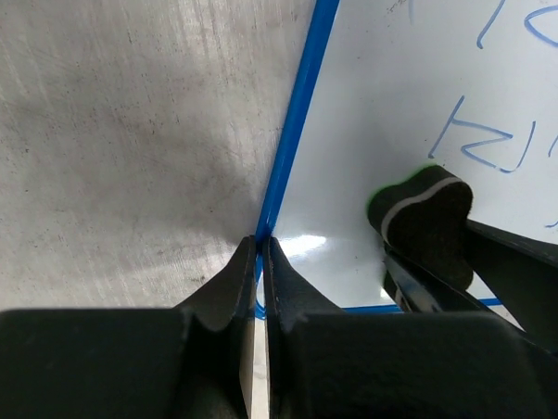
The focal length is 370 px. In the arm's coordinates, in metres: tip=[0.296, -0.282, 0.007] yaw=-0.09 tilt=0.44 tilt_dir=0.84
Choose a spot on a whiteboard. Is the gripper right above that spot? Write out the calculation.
Whiteboard: pixel (439, 71)
Going straight down, the gripper lands at: (246, 246)
Gap right in the picture ≈ 0.073 m
Gap up in the picture ≈ 0.066 m
Picture right, in the arm's axes = (cos(yaw), sin(yaw)) = (cos(-0.09), sin(-0.09)) = (0.996, -0.090)
Picture up, in the arm's axes = (-sin(yaw), cos(yaw)) = (0.090, 0.996)
Move = gap right × picture right + gap up × picture up = 0.073 × (0.996, -0.090) + 0.066 × (0.090, 0.996) = (0.079, 0.059) m
New position = tip + move = (0.296, -0.282) + (0.079, 0.059) = (0.375, -0.223) m
Distance to move = √(0.079² + 0.059²) = 0.099 m
Lined up (within 0.02 m)? 0.099 ≥ 0.02, so no
